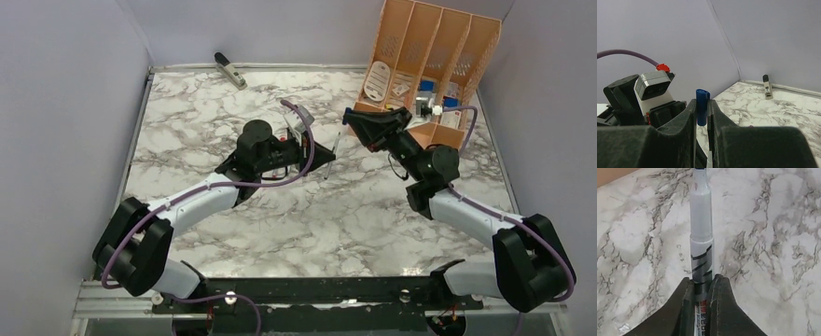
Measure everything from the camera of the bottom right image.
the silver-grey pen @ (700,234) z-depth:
12.4 cm
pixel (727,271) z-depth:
40.1 cm
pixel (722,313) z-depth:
9.9 cm
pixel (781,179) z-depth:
52.6 cm
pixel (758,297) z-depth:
39.6 cm
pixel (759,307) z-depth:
38.9 cm
